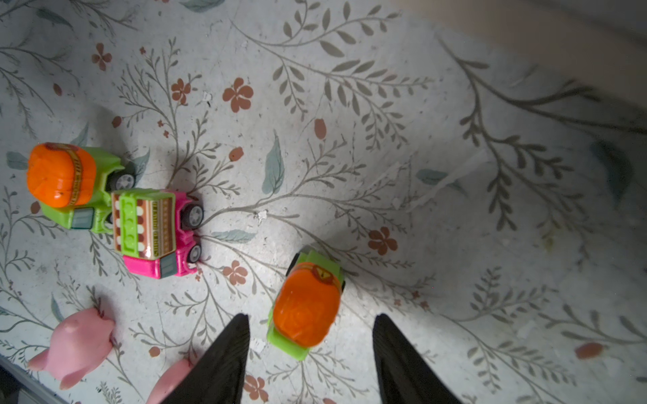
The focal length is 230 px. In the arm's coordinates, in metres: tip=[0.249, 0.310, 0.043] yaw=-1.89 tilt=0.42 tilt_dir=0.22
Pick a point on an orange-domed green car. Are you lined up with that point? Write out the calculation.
Orange-domed green car: at (305, 307)
Spot straight below the gripper: (309, 326)
Error right in the image ≈ -0.002 m
Error up in the image ≈ 0.008 m
Image right, in the arm's axes = (cos(yaw), sin(yaw)) = (cos(-1.89), sin(-1.89)) = (-0.314, -0.949)
Image up, in the arm's axes = (-sin(yaw), cos(yaw)) = (0.949, -0.314)
Move = error right × image right + error up × image up = -0.002 × (-0.314, -0.949) + 0.008 × (0.949, -0.314) = (0.008, -0.001) m
New position = tip + move = (0.249, 0.310) + (0.008, -0.001) = (0.257, 0.309) m
Distance to move = √(0.008² + (-0.001)²) = 0.008 m
Lined up (within 0.02 m)? 0.008 < 0.02, so yes
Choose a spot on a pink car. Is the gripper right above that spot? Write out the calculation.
Pink car: at (153, 233)
Spot straight below the gripper: (309, 326)
Error right in the image ≈ -0.077 m
Error up in the image ≈ 0.032 m
Image right, in the arm's axes = (cos(yaw), sin(yaw)) = (cos(-1.89), sin(-1.89)) = (-0.314, -0.949)
Image up, in the arm's axes = (-sin(yaw), cos(yaw)) = (0.949, -0.314)
Move = error right × image right + error up × image up = -0.077 × (-0.314, -0.949) + 0.032 × (0.949, -0.314) = (0.055, 0.063) m
New position = tip + move = (0.249, 0.310) + (0.055, 0.063) = (0.304, 0.373) m
Distance to move = √(0.055² + 0.063²) = 0.084 m
Lined up (within 0.02 m)? 0.084 ≥ 0.02, so no
